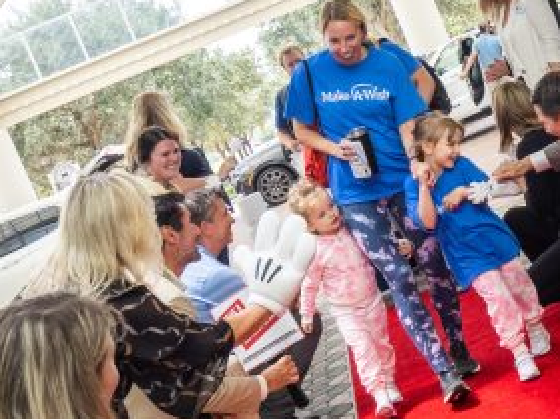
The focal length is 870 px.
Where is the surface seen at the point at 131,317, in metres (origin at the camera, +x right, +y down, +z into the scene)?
(-0.47, 0.35, 2.83)

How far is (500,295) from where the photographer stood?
3.76 meters

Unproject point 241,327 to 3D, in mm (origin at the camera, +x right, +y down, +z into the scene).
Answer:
(-136, 430, 3156)

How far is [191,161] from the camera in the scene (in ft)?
17.0

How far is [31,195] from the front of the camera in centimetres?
2017

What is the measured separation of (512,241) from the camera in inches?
152

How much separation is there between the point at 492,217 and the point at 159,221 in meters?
1.49

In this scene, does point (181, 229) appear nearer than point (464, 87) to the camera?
Yes

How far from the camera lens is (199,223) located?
3851 mm

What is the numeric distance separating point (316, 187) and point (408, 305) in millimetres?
738

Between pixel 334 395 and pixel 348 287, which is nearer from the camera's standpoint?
pixel 348 287

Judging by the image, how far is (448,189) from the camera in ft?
12.9

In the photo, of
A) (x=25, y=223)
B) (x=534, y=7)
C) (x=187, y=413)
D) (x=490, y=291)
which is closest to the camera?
(x=187, y=413)

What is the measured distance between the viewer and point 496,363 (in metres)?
4.10

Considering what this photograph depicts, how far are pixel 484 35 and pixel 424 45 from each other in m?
11.4

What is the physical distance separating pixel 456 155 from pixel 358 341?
0.98m

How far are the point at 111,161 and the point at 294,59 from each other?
183 centimetres

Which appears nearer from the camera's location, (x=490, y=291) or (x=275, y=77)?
(x=490, y=291)

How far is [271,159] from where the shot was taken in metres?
13.7

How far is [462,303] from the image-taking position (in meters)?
5.46

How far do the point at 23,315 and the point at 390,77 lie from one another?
2.68 meters

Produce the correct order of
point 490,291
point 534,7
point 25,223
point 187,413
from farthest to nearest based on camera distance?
point 25,223 > point 534,7 > point 490,291 > point 187,413

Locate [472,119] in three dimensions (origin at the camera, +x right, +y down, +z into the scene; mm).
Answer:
(3438, -1615, 15334)
